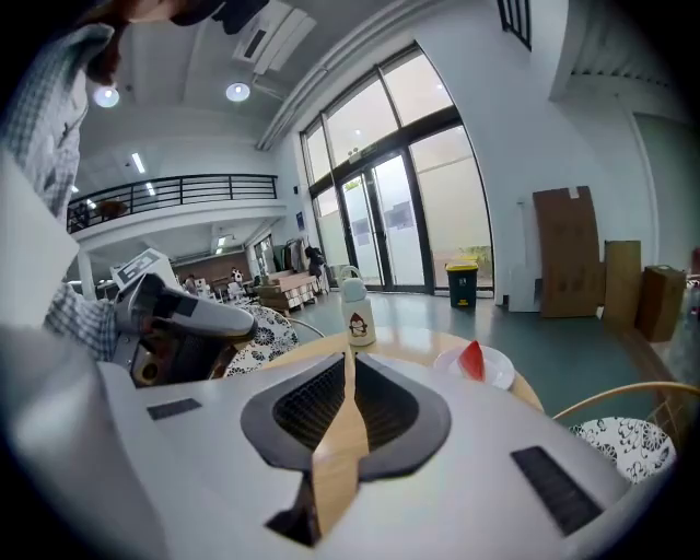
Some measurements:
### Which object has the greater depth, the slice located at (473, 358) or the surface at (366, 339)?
The surface at (366, 339)

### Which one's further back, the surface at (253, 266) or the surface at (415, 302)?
The surface at (253, 266)

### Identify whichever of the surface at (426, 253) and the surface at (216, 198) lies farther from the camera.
The surface at (216, 198)

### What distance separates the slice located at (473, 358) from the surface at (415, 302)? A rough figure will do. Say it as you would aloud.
Eight feet

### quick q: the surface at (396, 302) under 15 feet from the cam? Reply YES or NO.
YES

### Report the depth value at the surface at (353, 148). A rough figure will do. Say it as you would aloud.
Nine feet

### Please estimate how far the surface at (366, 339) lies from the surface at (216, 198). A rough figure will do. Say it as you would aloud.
Sixteen feet

